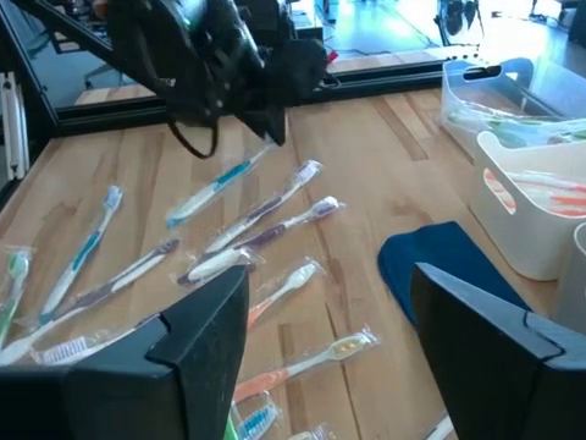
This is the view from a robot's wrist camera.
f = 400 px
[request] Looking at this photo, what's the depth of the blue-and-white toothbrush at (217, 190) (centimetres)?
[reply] 48.8 centimetres
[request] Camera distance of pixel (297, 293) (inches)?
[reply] 14.1 inches
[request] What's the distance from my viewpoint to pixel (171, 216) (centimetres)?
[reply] 45.5 centimetres
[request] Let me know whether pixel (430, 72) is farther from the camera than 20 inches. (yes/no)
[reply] Yes
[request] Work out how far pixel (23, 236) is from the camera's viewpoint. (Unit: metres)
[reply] 0.449 metres
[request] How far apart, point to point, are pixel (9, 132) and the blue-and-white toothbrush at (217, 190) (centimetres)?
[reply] 31.9 centimetres
